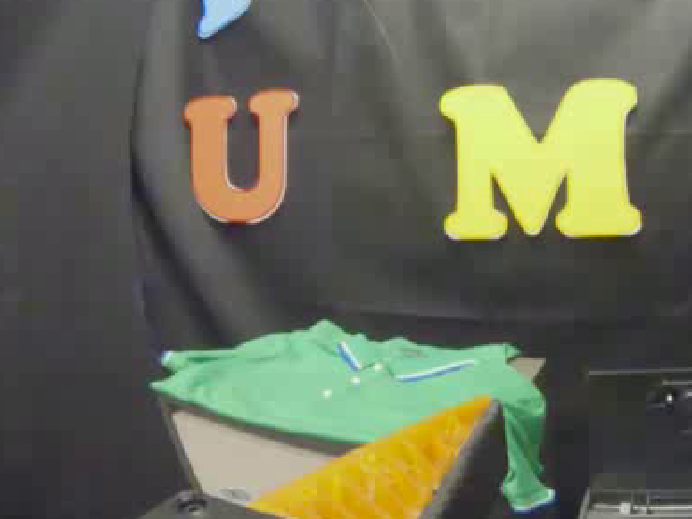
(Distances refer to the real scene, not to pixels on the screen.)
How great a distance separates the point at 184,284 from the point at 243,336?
0.20 metres

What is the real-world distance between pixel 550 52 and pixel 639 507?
0.84 meters

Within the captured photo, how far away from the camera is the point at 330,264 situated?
1.19 meters

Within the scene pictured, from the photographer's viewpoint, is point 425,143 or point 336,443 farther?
point 425,143

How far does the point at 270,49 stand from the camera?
119.4 centimetres

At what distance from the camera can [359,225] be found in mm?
1139

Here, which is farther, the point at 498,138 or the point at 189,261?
the point at 189,261

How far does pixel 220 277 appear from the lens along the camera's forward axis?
1347 mm

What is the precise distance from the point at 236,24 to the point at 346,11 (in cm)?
32.4

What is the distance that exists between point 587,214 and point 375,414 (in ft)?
1.93

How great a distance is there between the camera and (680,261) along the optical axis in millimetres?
859

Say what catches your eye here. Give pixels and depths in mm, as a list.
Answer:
- box-like stand [255, 459]: 543 mm
- green polo shirt [343, 387]: 634 mm

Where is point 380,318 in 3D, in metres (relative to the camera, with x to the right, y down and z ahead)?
(0.066, 0.132, 1.166)

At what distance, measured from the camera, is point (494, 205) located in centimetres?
98.5

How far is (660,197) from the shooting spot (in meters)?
0.85

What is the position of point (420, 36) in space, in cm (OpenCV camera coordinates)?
(11.1, -46.6, 100.2)

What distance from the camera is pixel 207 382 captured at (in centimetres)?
63.7

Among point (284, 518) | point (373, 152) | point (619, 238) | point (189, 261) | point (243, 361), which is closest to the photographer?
point (284, 518)
